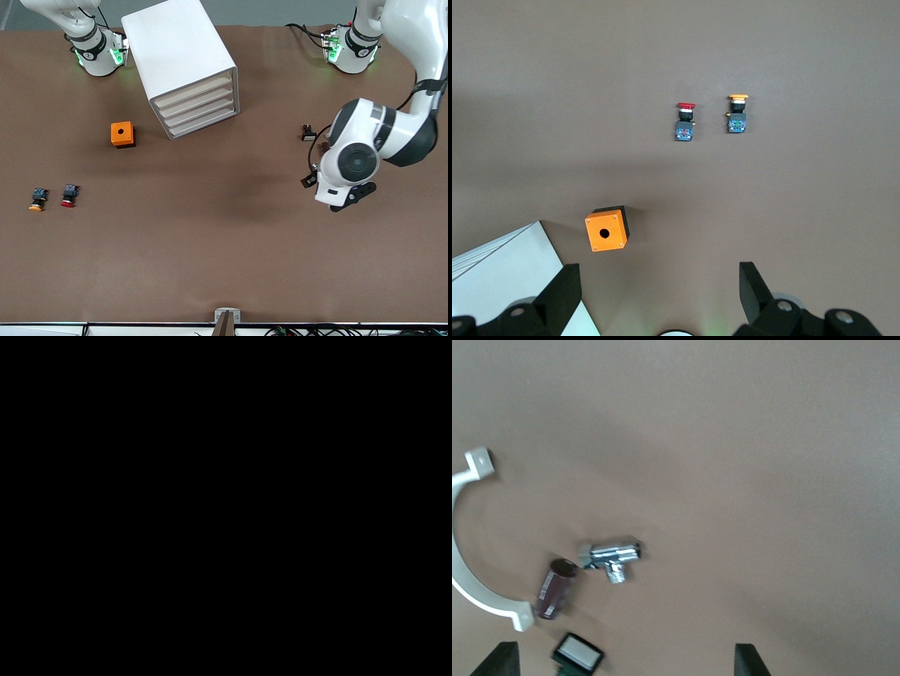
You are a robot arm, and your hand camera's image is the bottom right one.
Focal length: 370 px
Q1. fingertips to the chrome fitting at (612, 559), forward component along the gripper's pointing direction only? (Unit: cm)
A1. About 18.0 cm along the axis.

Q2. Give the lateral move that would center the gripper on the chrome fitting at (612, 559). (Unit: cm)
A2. Best guess: 2.5 cm to the left.

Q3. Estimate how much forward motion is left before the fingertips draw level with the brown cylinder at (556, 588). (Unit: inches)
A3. 7.7 in more.

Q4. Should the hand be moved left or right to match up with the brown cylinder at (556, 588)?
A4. Left.

